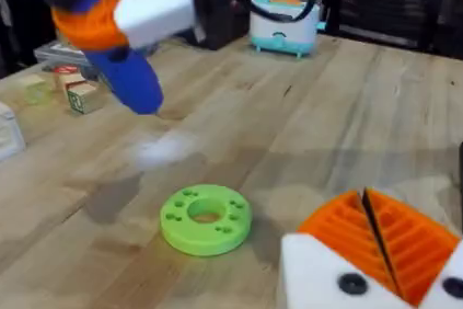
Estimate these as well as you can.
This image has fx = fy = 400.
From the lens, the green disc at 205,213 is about 40 centimeters away.
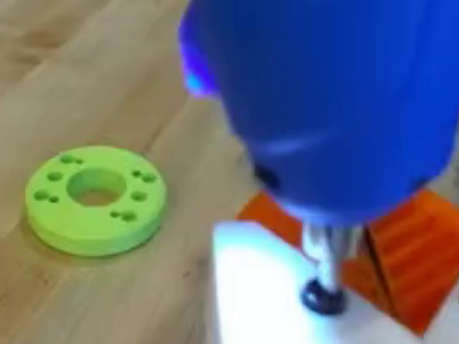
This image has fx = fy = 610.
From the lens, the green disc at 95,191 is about 40 centimeters away.
